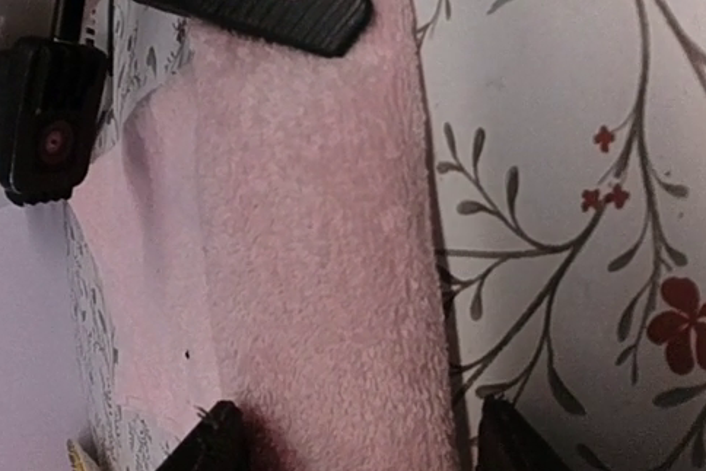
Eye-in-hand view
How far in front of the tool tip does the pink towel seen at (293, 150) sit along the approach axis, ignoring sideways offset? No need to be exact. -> 4 centimeters
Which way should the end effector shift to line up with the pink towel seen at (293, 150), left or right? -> left
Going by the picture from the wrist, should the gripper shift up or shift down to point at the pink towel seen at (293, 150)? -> up
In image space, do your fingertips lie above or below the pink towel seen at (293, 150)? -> below
